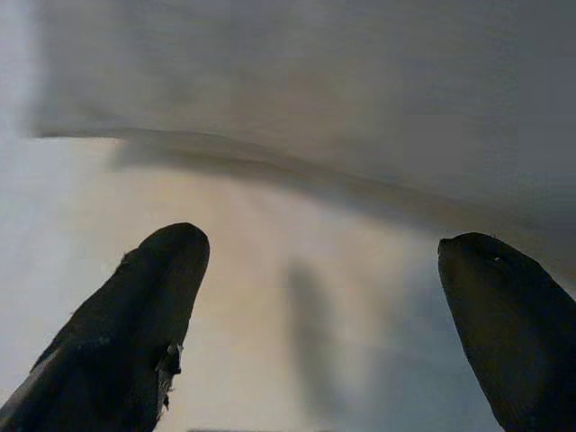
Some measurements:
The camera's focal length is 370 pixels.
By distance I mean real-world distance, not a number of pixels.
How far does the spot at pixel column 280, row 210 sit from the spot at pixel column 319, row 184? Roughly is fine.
27 mm
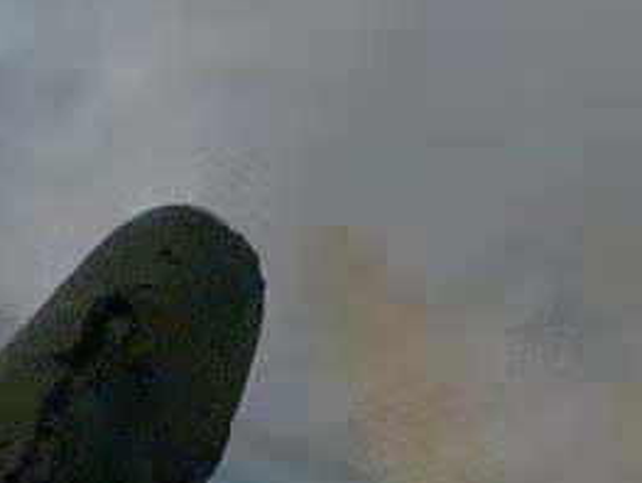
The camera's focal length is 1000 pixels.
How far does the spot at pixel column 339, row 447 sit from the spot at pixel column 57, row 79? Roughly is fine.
79 mm
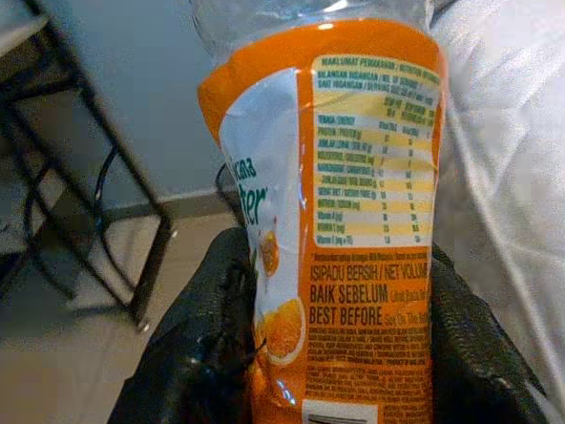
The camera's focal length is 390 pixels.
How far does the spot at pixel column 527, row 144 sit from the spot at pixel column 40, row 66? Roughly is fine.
908 mm
